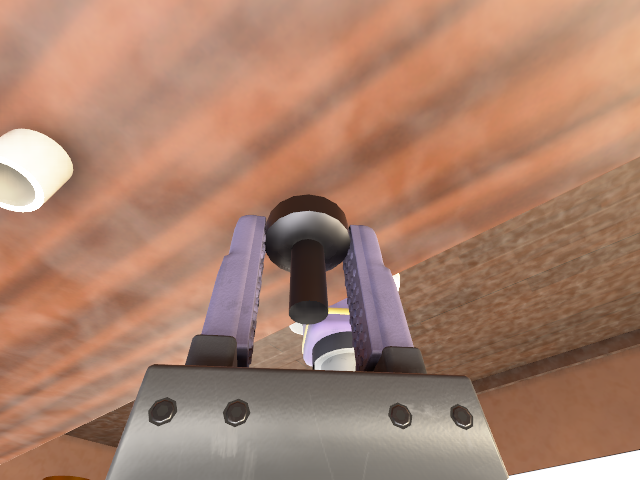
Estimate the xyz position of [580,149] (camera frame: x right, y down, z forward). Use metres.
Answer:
(0.165, -0.057, 0.206)

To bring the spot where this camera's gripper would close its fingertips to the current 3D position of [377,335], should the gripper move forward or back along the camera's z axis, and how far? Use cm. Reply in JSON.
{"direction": "back", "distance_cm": 4.0}

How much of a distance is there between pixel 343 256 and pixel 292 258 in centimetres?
2.2

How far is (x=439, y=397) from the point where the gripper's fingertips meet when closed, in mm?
78

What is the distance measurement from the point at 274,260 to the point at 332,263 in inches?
0.87

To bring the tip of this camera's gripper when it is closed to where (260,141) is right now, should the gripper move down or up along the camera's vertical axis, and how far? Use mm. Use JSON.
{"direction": "up", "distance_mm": 57}

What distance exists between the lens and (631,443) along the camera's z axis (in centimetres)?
165.4

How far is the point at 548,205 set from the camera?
125.8cm

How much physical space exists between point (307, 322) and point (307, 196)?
44mm

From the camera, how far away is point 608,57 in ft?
0.56

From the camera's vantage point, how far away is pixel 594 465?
0.78 metres

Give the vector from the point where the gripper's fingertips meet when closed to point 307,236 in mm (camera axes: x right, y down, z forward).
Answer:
(1, 0, -17)

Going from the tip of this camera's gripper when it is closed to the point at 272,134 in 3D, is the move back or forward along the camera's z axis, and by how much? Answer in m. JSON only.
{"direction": "forward", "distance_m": 0.061}

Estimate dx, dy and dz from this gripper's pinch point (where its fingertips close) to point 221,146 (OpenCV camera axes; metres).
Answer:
(-0.053, -0.054, 0.064)

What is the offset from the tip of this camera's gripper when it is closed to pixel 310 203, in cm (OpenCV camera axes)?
(0.2, -1.1, -1.7)

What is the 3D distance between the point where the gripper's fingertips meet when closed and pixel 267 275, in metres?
0.15

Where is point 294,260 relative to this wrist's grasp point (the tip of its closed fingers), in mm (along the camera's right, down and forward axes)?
(-3, 8, -21)

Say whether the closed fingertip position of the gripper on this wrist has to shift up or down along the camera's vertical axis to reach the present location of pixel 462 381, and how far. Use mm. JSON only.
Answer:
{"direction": "down", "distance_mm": 33}

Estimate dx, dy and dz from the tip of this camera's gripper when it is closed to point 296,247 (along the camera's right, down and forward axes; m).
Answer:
(-0.003, 0.004, -0.018)

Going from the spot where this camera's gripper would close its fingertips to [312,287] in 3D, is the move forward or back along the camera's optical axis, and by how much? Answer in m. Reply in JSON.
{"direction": "back", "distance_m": 0.033}
